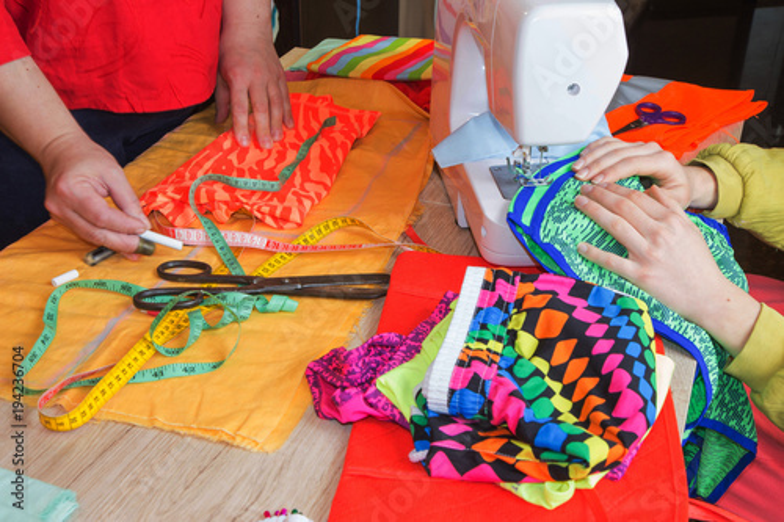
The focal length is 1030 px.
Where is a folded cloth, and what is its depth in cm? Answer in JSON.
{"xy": [712, 384], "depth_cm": 93.9}
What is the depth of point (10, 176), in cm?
123.4
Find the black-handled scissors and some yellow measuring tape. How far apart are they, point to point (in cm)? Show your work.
Black-handled scissors: at (256, 286), depth ≈ 101.3 cm
Yellow measuring tape: at (163, 336), depth ≈ 98.0 cm
Offset in the image plane ≈ 9.6 cm
Depth offset = 101.3 − 98.0 = 3.3 cm
Straight-line distance = √(offset in the image plane² + depth offset²) = √(9.6² + 3.3²) = 10.2 cm
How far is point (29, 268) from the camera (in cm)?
107.5
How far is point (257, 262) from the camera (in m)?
1.092
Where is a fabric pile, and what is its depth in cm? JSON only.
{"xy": [510, 383], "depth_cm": 83.7}
